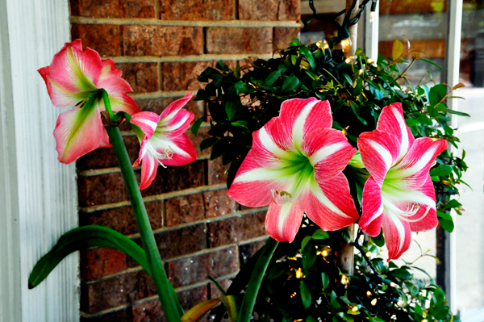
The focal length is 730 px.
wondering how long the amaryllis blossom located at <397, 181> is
Around 16.8 centimetres, longest side.
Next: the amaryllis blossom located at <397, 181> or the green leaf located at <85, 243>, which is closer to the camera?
I'd say the amaryllis blossom.
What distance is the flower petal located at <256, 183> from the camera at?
Depth: 81.3 centimetres.
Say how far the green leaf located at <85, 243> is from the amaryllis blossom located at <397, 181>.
Looks like 47.6 centimetres.
